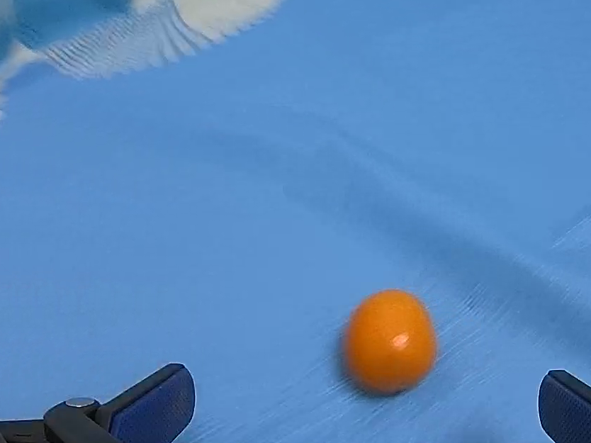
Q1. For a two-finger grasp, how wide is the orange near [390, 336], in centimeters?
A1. 3.5

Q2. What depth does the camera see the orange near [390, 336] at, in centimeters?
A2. 18.9

